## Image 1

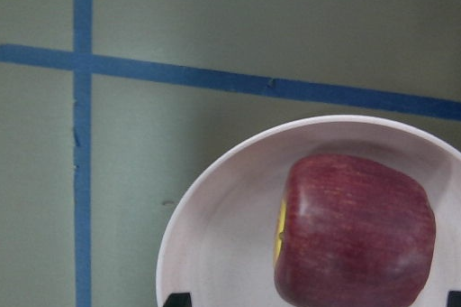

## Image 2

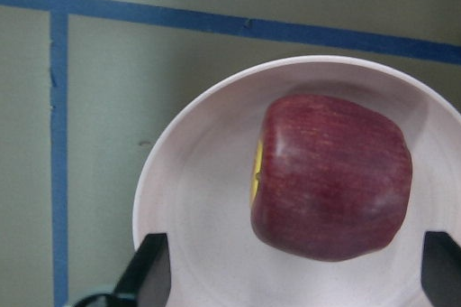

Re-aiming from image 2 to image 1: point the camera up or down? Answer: up
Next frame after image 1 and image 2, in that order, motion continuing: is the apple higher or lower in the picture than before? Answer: higher
